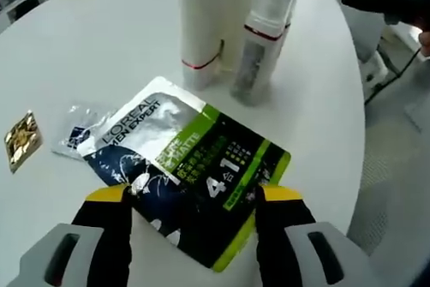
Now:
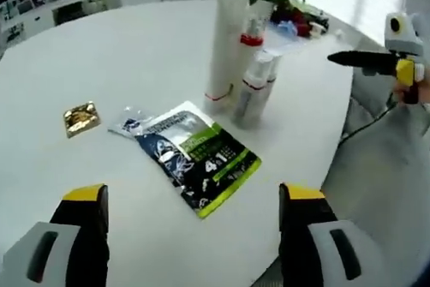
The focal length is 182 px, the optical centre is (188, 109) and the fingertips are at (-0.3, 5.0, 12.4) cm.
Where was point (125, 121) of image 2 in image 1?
[71, 133]
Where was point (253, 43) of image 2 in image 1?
out of view
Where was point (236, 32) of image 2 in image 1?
out of view
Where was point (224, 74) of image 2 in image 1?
[212, 23]
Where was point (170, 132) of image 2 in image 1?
[138, 137]
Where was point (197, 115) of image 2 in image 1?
[176, 96]
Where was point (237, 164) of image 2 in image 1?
[257, 170]
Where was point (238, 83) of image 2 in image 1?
[235, 35]
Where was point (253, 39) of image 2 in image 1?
out of view
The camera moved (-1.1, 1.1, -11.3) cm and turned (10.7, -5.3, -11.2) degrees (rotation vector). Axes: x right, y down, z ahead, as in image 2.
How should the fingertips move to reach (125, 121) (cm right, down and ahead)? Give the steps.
Match in image 1: (71, 133)
Lens distortion: too large to triangulate
Depth by eye: about 27.8 cm
Right of the camera: about -9.9 cm
Down from the camera: about 2.0 cm
Offset = (right, down, depth) - fingertips = (-9.9, 2.0, 27.8) - (-0.3, 5.0, 12.4) = (-9.6, -3.0, 15.4) cm
Between the fingers? no
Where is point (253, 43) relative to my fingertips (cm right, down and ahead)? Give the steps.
Match in image 1: out of view, so can't triangulate
Depth by eye: about 24.0 cm
Right of the camera: about 9.6 cm
Down from the camera: about -9.6 cm
Offset = (right, down, depth) - fingertips = (9.6, -9.6, 24.0) - (-0.3, 5.0, 12.4) = (9.9, -14.6, 11.6) cm
Between the fingers? no
